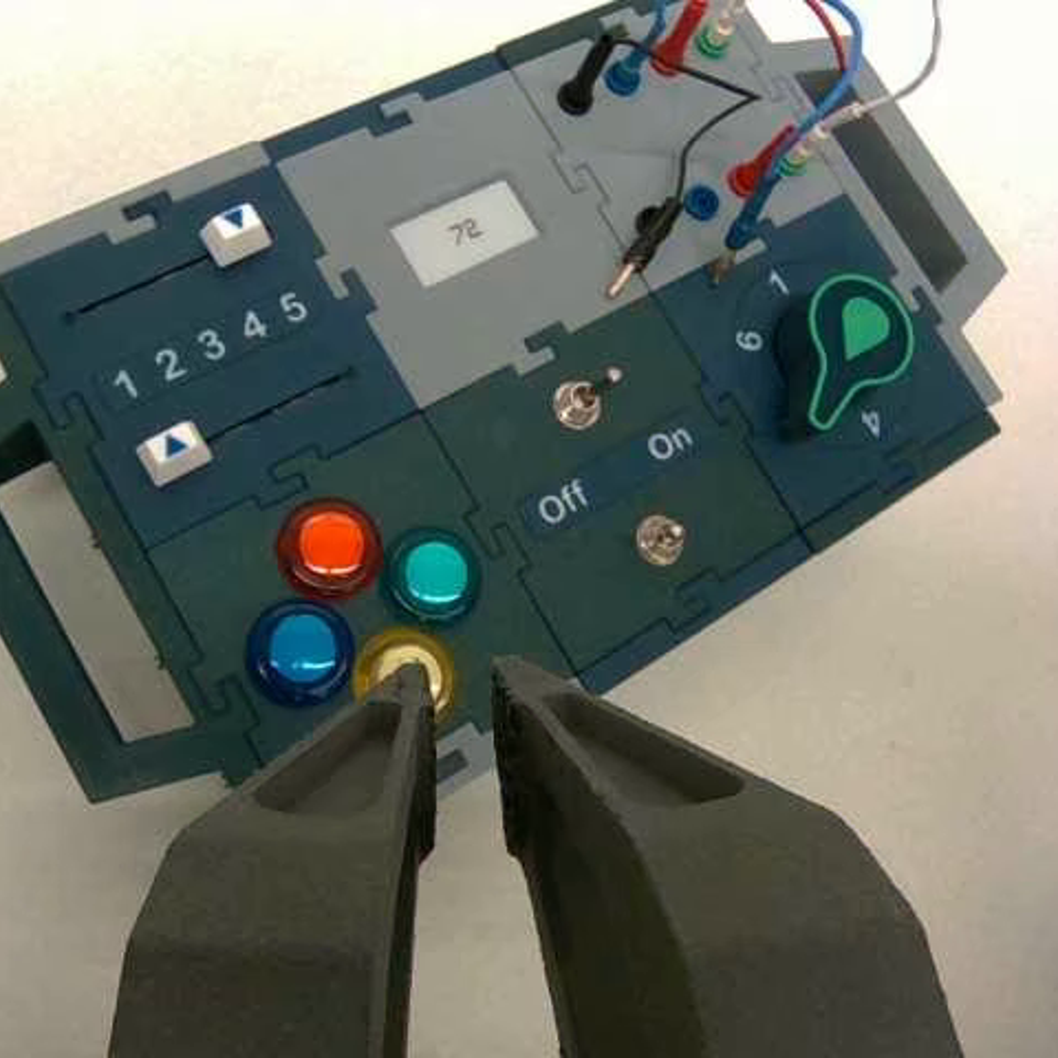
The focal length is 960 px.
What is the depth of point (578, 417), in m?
0.32
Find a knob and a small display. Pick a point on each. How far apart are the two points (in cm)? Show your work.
Knob: at (840, 347), depth ≈ 32.7 cm
Small display: at (466, 236), depth ≈ 33.2 cm
Difference in the image plane ≈ 13.4 cm
Depth difference = 33.2 − 32.7 = 0.5 cm
Straight-line distance = √(difference in the image plane² + depth difference²) = √(13.4² + 0.5²) = 13.4 cm
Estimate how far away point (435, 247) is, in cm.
32.9
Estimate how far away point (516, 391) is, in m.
0.32
